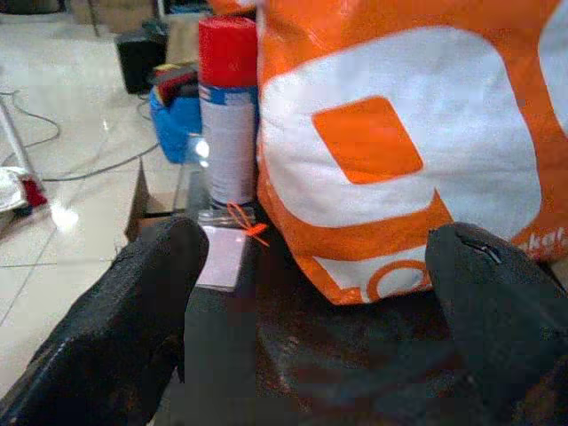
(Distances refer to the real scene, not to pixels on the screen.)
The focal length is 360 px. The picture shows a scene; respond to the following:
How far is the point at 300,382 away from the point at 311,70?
229mm

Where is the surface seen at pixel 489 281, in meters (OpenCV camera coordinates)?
(0.041, 0.014, 0.072)

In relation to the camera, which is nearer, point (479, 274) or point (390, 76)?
point (479, 274)

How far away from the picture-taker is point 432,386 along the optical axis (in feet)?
0.909

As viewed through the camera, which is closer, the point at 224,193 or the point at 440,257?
the point at 440,257

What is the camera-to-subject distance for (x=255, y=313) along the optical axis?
319 millimetres

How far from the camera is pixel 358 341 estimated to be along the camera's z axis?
303 mm

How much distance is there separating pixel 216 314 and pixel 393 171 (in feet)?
0.636

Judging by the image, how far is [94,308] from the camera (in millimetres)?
60

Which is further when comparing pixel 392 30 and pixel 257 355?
pixel 257 355

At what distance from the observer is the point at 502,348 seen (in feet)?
0.220

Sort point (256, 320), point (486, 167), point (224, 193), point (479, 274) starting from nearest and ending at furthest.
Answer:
point (479, 274), point (486, 167), point (256, 320), point (224, 193)

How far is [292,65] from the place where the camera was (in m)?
0.244

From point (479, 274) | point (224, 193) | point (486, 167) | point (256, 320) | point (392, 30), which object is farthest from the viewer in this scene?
point (224, 193)

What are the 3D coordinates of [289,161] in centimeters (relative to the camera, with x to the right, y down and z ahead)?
(0.1, -4.0, 27.2)

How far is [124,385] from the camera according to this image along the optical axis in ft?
0.198

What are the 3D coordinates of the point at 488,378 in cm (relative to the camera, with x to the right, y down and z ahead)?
(4.0, 3.3, 7.0)

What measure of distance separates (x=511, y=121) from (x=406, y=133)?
0.071m

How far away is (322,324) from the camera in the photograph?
314mm

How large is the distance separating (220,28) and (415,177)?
205mm

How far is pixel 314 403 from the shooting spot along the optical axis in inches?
10.35

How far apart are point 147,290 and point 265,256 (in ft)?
0.992

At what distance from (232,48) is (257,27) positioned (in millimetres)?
36
